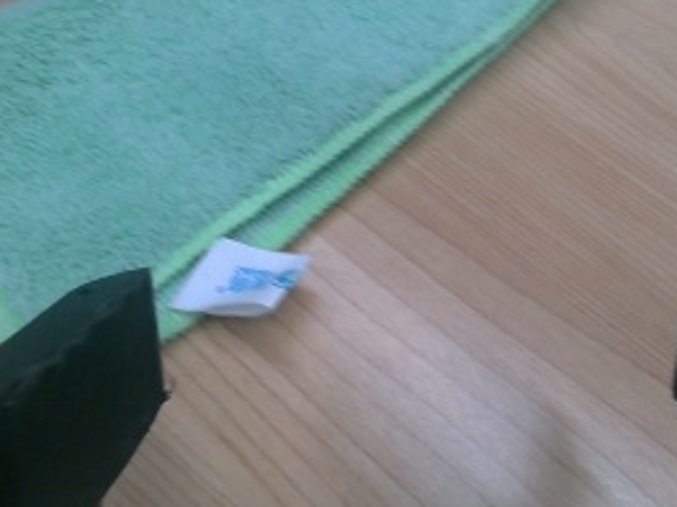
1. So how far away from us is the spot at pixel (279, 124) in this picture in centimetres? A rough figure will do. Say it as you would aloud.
seventeen centimetres
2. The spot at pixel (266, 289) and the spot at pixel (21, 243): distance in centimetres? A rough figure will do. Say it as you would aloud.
seven centimetres
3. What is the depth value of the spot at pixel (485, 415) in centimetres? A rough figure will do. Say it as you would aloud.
thirteen centimetres
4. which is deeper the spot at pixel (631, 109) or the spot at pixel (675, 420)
the spot at pixel (631, 109)
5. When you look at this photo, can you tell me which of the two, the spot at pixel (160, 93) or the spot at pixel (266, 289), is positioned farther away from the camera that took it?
the spot at pixel (160, 93)
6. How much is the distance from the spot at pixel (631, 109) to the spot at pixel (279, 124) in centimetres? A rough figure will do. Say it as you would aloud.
eleven centimetres
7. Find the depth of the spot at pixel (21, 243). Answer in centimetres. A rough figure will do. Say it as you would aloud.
fifteen centimetres
